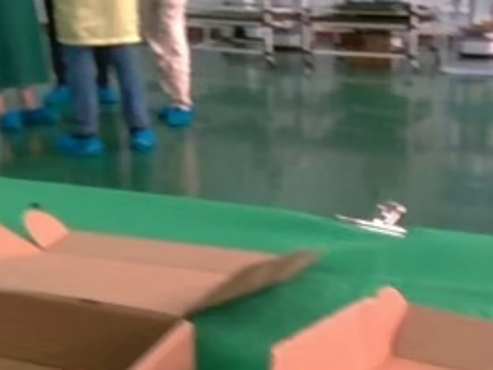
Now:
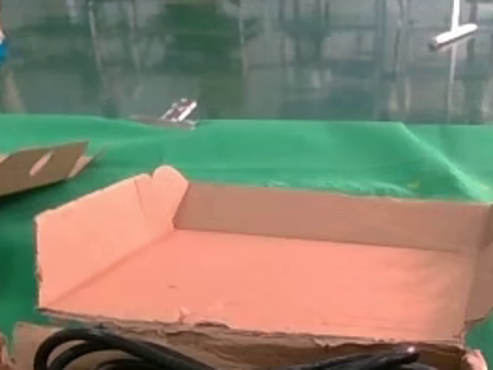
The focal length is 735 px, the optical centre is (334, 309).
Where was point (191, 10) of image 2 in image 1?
[364, 89]
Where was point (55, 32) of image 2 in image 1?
[235, 101]
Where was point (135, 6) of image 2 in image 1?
[312, 82]
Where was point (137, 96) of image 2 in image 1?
[302, 166]
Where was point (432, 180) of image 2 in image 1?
out of view
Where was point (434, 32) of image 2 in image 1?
out of view
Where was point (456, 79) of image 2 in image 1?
out of view
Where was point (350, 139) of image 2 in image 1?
out of view
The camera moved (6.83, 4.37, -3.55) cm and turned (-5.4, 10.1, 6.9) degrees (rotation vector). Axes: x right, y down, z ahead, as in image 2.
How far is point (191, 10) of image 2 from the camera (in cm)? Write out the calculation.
In image 1: (364, 89)
Lens distortion: small
With the camera's turn undone = (364, 89) rotated by (5.4, -10.1, -6.9) degrees = (200, 14)
Shift in x = 200 − 191 = 9 px, too small to triangulate
Depth by eye ≈ 432.2 cm
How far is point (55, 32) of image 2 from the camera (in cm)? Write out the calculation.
In image 1: (235, 101)
Lens distortion: small
With the camera's turn undone = (235, 101) rotated by (5.4, -10.1, -6.9) degrees = (62, 35)
Shift in x = 62 − 55 = 7 px, too small to triangulate
Depth by eye ≈ 400.6 cm
